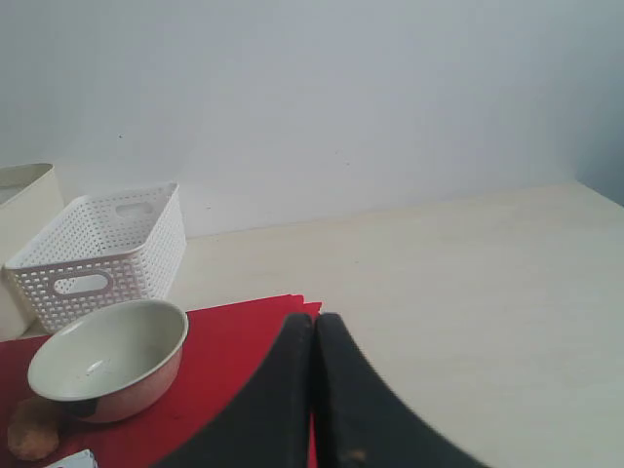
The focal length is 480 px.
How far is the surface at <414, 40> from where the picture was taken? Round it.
about 62 centimetres
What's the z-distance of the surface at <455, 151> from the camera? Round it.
about 69 centimetres
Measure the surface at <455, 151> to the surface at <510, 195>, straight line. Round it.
about 11 centimetres
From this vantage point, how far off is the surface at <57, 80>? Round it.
about 62 centimetres
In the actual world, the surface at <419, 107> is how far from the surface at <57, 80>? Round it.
about 47 centimetres
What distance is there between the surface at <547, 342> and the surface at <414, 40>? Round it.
about 39 centimetres
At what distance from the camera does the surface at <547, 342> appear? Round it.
about 42 centimetres
